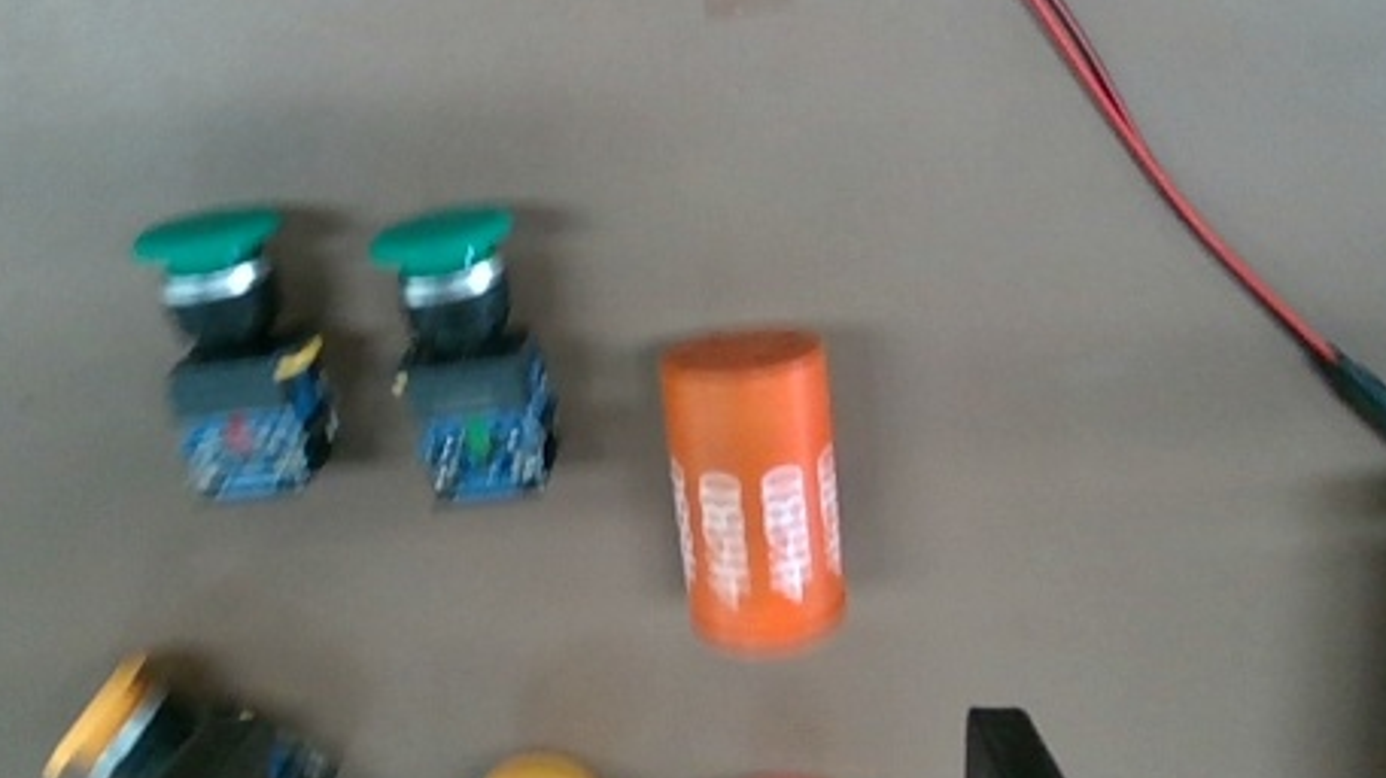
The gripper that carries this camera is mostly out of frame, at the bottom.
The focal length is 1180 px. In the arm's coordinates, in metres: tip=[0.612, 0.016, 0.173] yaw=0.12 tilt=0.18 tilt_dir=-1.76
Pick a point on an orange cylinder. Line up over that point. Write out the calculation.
Orange cylinder: pixel (746, 396)
Going straight down, the gripper lands at: (690, 386)
Offset right in the image: about 0.015 m
Offset up in the image: about -0.001 m
Image right, in the arm's axes = (cos(yaw), sin(yaw)) = (cos(0.12), sin(0.12)) = (0.993, 0.120)
Image up, in the arm's axes = (-sin(yaw), cos(yaw)) = (-0.120, 0.993)
Move = offset right * image right + offset up * image up = 0.015 * (0.993, 0.120) + (-0.001) * (-0.120, 0.993) = (0.015, 0.001) m
New position = tip + move = (0.612, 0.016) + (0.015, 0.001) = (0.627, 0.017) m
Distance to move = sqrt(0.015^2 + 0.001^2) = 0.015 m
Lined up to begin with (within 0.02 m)? 0.015 < 0.02, so yes
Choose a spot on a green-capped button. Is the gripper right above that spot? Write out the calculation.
Green-capped button: pixel (436, 244)
Going straight down, the gripper lands at: (690, 386)
Offset right in the image: about -0.066 m
Offset up in the image: about 0.037 m
Image right, in the arm's axes = (cos(yaw), sin(yaw)) = (cos(0.12), sin(0.12)) = (0.993, 0.120)
Image up, in the arm's axes = (-sin(yaw), cos(yaw)) = (-0.120, 0.993)
Move = offset right * image right + offset up * image up = -0.066 * (0.993, 0.120) + 0.037 * (-0.120, 0.993) = (-0.070, 0.029) m
New position = tip + move = (0.612, 0.016) + (-0.070, 0.029) = (0.542, 0.045) m
Distance to move = sqrt((-0.070)^2 + 0.029^2) = 0.076 m
Lined up (within 0.02 m)? 0.076 >= 0.02, so no
